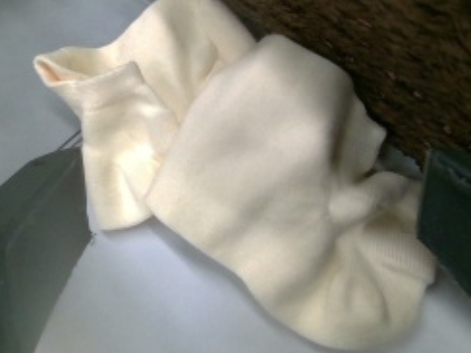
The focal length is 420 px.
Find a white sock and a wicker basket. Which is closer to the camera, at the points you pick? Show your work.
White sock: pixel (269, 191), depth ≈ 14.8 cm
Wicker basket: pixel (458, 2), depth ≈ 9.0 cm
Comparison: 9.0 < 14.8
Closer to the camera: wicker basket
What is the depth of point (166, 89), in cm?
19.2
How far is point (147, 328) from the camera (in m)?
0.17
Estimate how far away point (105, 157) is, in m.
0.18
